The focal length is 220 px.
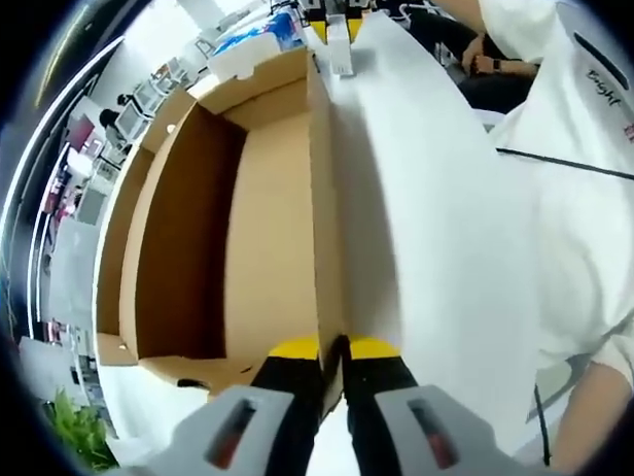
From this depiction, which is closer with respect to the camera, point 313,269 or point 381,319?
point 381,319

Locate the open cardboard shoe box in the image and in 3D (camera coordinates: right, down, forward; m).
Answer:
(262, 248), at (-0.051, 0.010, 0.201)

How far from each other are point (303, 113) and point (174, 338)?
28.3cm

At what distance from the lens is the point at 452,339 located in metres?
0.126

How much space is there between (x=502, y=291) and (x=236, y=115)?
1.119 feet

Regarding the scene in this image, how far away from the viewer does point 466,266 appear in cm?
13.8

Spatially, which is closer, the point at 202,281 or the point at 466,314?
the point at 466,314

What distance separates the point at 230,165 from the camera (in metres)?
0.262

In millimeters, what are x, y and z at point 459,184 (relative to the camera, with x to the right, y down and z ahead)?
(125, -48, 157)

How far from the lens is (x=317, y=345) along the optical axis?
0.297 feet

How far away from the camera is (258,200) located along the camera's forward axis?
0.221 meters

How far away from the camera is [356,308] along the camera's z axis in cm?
16.0

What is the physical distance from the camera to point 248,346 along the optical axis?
6.87 inches

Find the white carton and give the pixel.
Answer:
(340, 47)

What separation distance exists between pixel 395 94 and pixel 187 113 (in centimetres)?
25.4

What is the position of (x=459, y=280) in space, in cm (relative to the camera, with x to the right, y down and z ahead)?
(10.8, 3.2, 13.7)

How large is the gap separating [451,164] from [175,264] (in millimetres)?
274

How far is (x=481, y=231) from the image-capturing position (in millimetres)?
140

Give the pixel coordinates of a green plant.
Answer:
[77, 429]

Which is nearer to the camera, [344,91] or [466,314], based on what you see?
[466,314]
